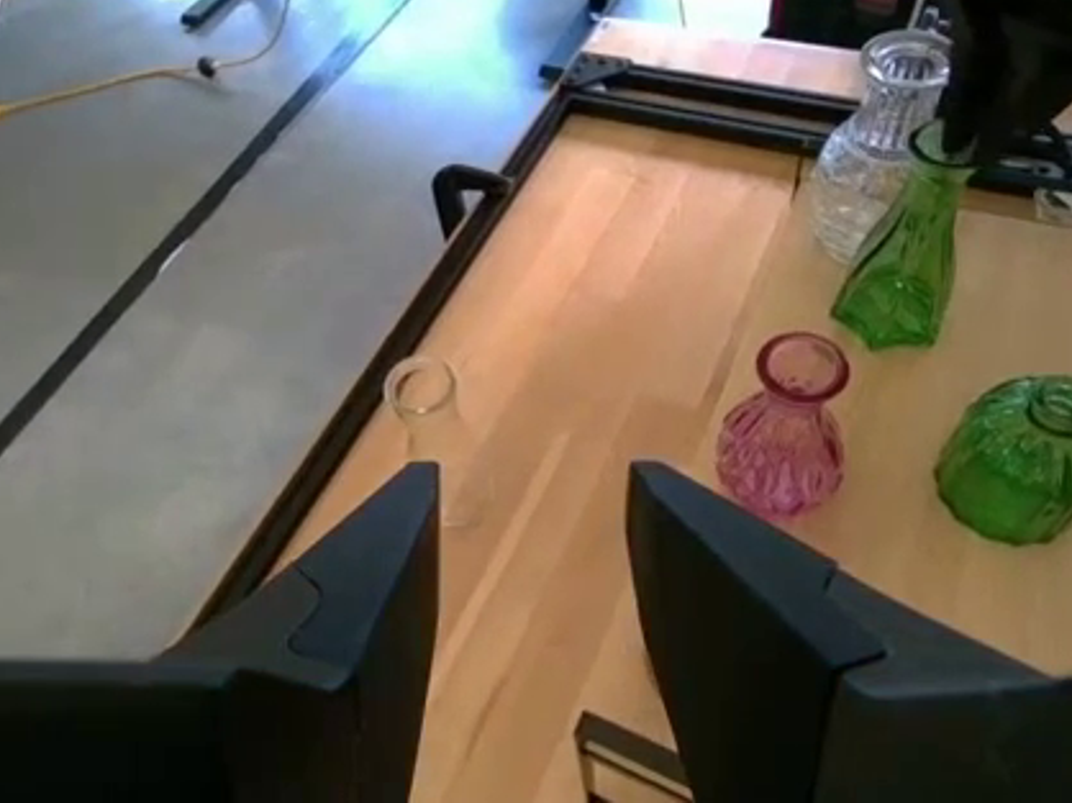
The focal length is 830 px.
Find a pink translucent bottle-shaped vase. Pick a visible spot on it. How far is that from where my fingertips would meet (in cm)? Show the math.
Where the fingertips would meet: at (530, 494), depth: about 11.0 cm
Pink translucent bottle-shaped vase: at (780, 460), depth: about 38.9 cm
Ahead = object depth - fingertip depth = 38.9 - 11.0 = 27.9 cm
Right of the fingertips: about 14.4 cm
Down from the fingertips: about 3.3 cm
Total distance = sqrt(ahead^2 + right^2 + down^2) = sqrt(27.9^2 + 14.4^2 + 3.3^2) = 31.6 cm
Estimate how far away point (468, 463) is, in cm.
64.6
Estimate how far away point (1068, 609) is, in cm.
39.2
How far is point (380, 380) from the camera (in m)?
0.699
